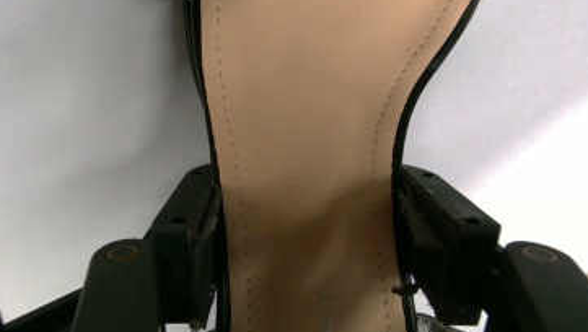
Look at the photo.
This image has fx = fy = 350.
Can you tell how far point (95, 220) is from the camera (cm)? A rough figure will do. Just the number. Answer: 13
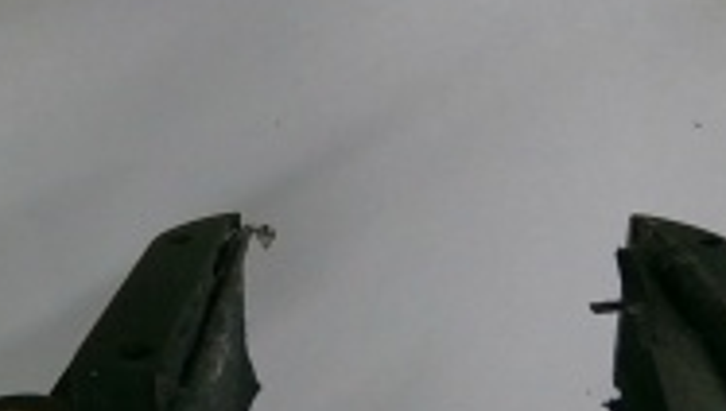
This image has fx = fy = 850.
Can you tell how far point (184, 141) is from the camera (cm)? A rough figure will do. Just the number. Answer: 19
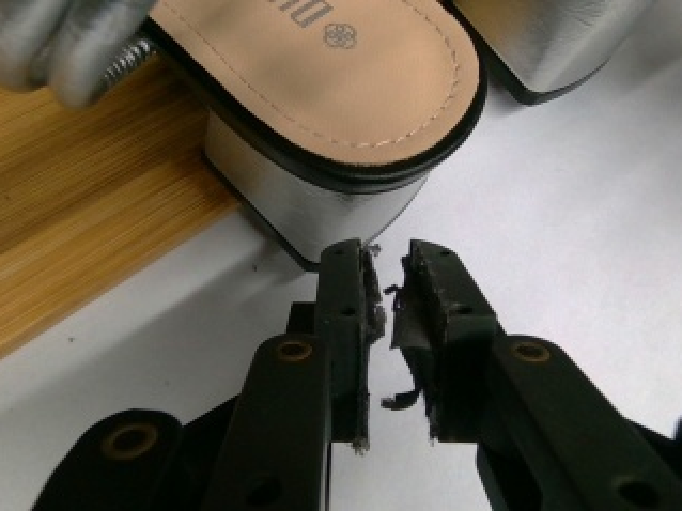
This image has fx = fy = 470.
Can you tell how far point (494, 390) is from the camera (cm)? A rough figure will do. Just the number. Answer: 7
